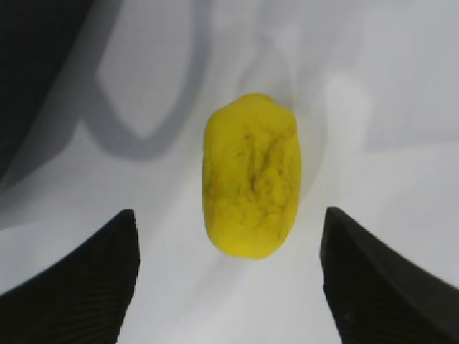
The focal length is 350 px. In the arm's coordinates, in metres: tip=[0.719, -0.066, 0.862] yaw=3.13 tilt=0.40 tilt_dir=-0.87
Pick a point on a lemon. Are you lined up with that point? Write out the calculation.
Lemon: pixel (251, 175)
Where the gripper would land: (238, 218)
Error right in the image ~ 0.004 m
Error up in the image ~ 0.017 m
Image right, in the arm's axes = (cos(yaw), sin(yaw)) = (cos(3.13), sin(3.13)) = (-1.000, 0.012)
Image up, in the arm's axes = (-sin(yaw), cos(yaw)) = (-0.012, -1.000)
Move = error right * image right + error up * image up = 0.004 * (-1.000, 0.012) + 0.017 * (-0.012, -1.000) = (-0.004, -0.017) m
Target = tip + move = (0.719, -0.066) + (-0.004, -0.017) = (0.715, -0.083) m
Length of the move = sqrt((-0.004)**2 + (-0.017)**2) = 0.017 m
Lined up (within 0.02 m)? 0.017 < 0.02, so yes
